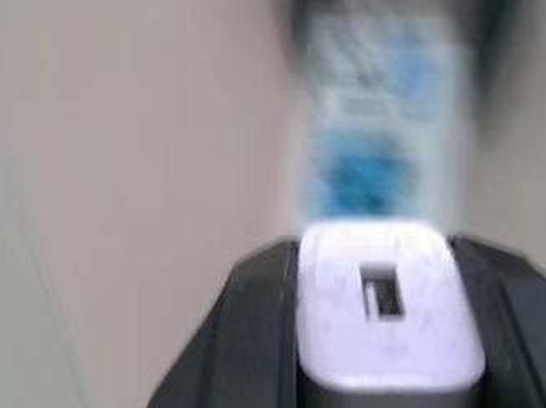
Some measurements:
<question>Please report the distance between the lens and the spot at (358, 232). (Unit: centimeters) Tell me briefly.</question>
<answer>Seen from the camera, the spot at (358, 232) lies at a depth of 9.2 cm.</answer>
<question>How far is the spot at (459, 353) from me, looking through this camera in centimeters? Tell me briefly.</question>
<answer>The range from the camera to the spot at (459, 353) is 7.3 cm.</answer>
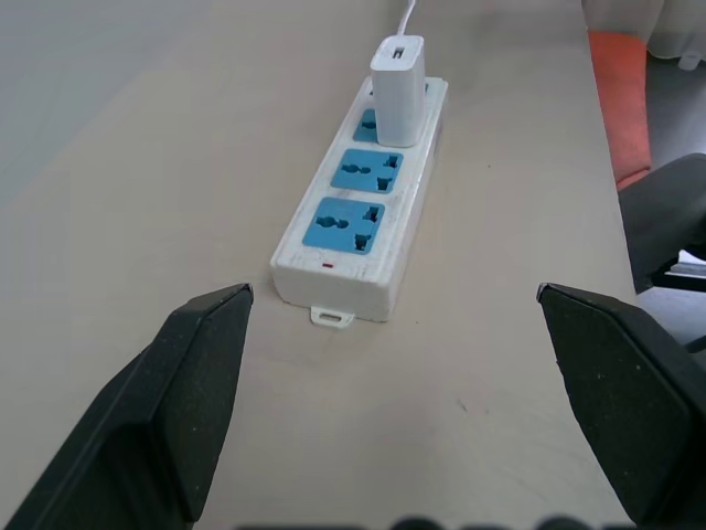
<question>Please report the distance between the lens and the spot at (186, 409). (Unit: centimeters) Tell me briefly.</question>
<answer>Seen from the camera, the spot at (186, 409) lies at a depth of 6.6 cm.</answer>
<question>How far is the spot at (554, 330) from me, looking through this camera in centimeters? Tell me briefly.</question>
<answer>The range from the camera to the spot at (554, 330) is 9.8 cm.</answer>
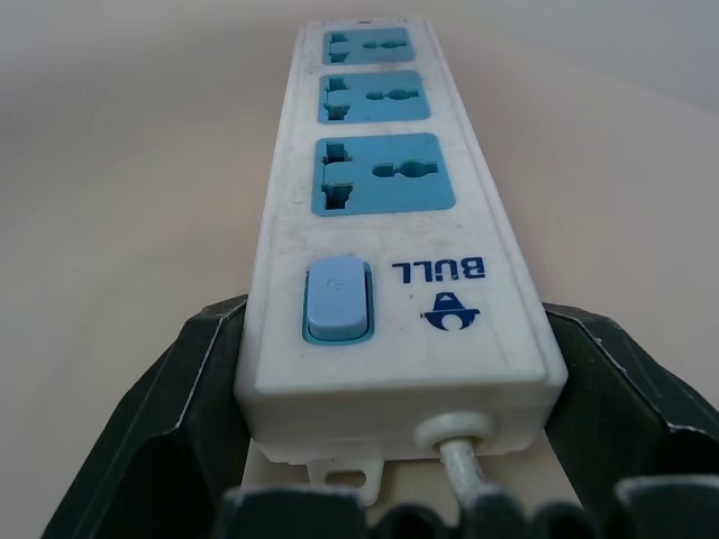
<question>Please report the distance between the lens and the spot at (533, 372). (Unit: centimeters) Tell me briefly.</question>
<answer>Seen from the camera, the spot at (533, 372) lies at a depth of 6.9 cm.</answer>
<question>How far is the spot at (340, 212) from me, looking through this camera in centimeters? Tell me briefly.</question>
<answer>The range from the camera to the spot at (340, 212) is 9.6 cm.</answer>
